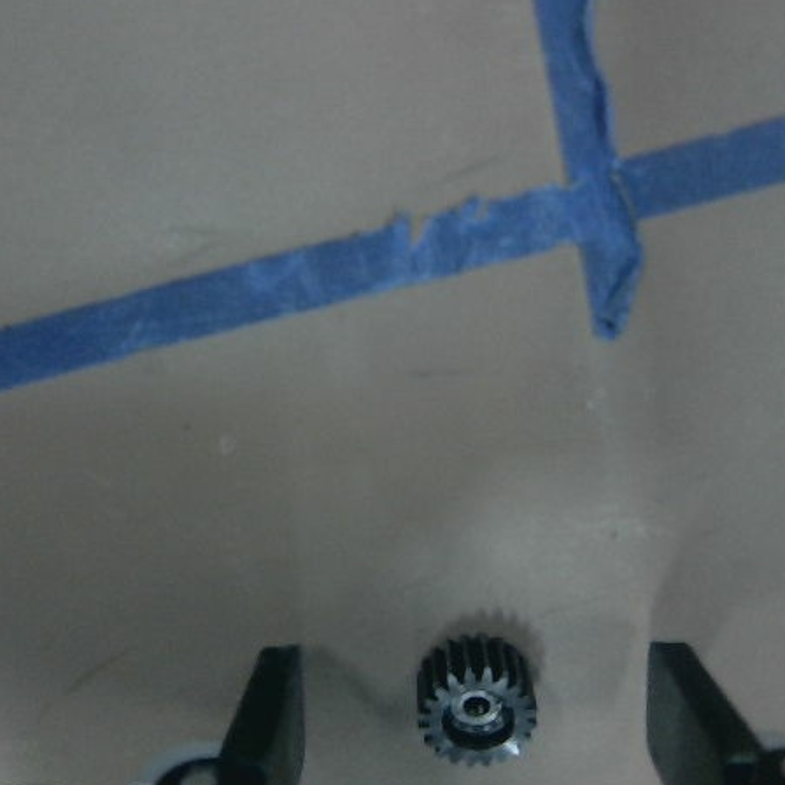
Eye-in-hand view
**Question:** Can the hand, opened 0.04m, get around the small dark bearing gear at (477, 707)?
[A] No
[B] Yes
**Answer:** [B] Yes

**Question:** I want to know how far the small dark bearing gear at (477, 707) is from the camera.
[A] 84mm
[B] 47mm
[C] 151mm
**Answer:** [C] 151mm

